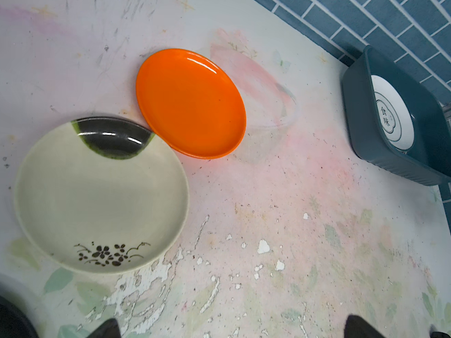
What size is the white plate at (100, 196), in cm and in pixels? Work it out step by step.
True size: about 14.5 cm
Edge pixels: (101, 117), (101, 273)
Apparent size = 273 - 117 = 156 px
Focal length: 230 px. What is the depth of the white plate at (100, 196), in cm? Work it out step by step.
Depth = focal length * true size / apparent size = 230 * 14.5 / 156 = 21.4 cm
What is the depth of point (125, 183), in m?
0.249
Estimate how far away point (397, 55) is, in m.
0.578
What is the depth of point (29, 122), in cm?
22.2
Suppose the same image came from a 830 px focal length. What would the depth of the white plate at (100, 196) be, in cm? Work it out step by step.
Depth = focal length * true size / apparent size = 830 * 14.5 / 156 = 77.1 cm
